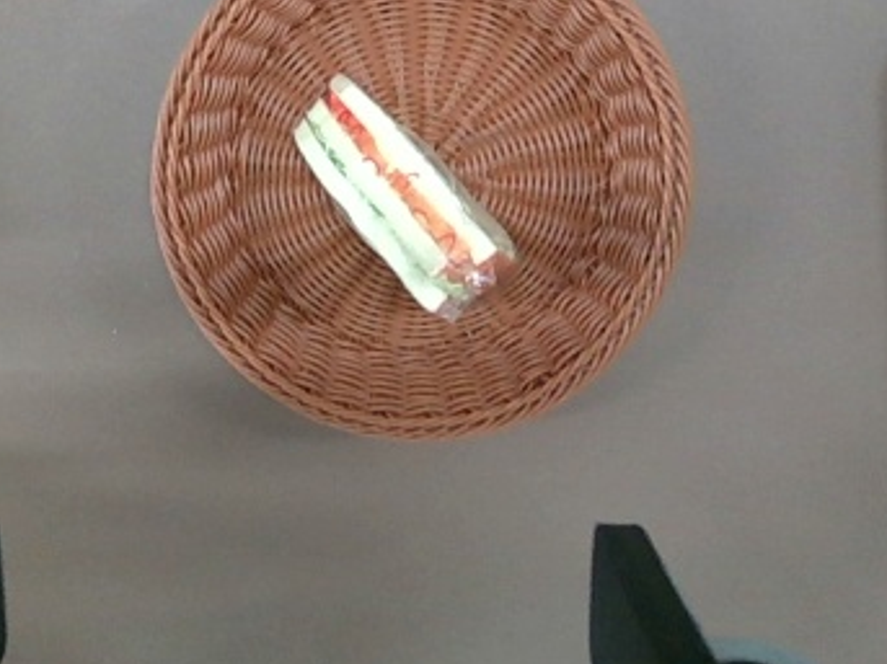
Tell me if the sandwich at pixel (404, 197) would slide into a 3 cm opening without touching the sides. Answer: nope
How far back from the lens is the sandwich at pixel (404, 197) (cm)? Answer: around 50.2 cm
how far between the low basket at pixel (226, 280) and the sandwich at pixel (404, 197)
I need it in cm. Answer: around 13.4 cm
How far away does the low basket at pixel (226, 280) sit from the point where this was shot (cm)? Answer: around 57.7 cm
